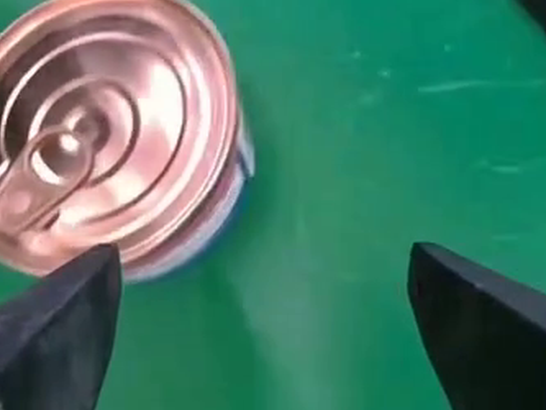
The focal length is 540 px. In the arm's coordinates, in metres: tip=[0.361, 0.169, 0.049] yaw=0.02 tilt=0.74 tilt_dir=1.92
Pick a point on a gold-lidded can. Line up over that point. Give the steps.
Gold-lidded can: at (95, 127)
Spot straight below the gripper: (311, 300)
Offset right in the picture: about -0.051 m
Offset up in the picture: about 0.043 m
Picture right, in the arm's axes = (cos(yaw), sin(yaw)) = (cos(0.02), sin(0.02)) = (1.000, 0.020)
Picture up, in the arm's axes = (-sin(yaw), cos(yaw)) = (-0.020, 1.000)
Move = offset right * picture right + offset up * picture up = -0.051 * (1.000, 0.020) + 0.043 * (-0.020, 1.000) = (-0.052, 0.042) m
Target = tip + move = (0.361, 0.169) + (-0.052, 0.042) = (0.309, 0.211) m
Length of the move = sqrt((-0.052)^2 + 0.042^2) = 0.067 m
Lined up to begin with (within 0.02 m)? 0.067 >= 0.02, so no
